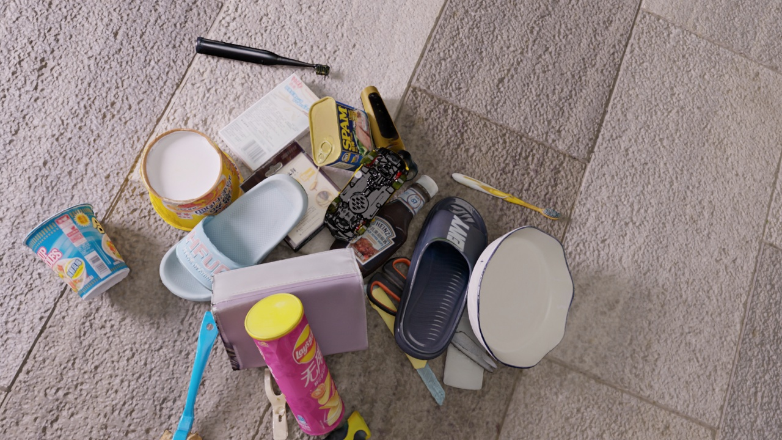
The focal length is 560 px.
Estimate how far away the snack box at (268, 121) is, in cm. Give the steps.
Edge pixels: (234, 153), (313, 92)
Real size parallel to the image plane ≈ 15.8 cm
Apparent size = √((313 − 234)² + (153 − 92)²) = 100 px
Depth = focal length × real size / apparent size = 560 × 15.8 / 100 = 88.5 cm
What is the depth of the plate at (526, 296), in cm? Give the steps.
Edge pixels: (522, 226), (522, 368)
Real size parallel to the image plane ≈ 21.0 cm
Apparent size = 368 − 226 = 142 px
Depth = focal length × real size / apparent size = 560 × 21.0 / 142 = 82.8 cm
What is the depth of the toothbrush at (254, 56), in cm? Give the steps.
Edge pixels: (196, 44), (329, 71)
Real size parallel to the image plane ≈ 21.9 cm
Apparent size = √((329 − 196)² + (71 − 44)²) = 136 px
Depth = focal length × real size / apparent size = 560 × 21.9 / 136 = 90.2 cm
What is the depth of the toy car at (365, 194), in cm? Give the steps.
Edge pixels: (404, 150), (330, 233)
Real size parallel to the image plane ≈ 16.4 cm
Apparent size = √((404 − 330)² + (233 − 150)²) = 111 px
Depth = focal length × real size / apparent size = 560 × 16.4 / 111 = 82.7 cm
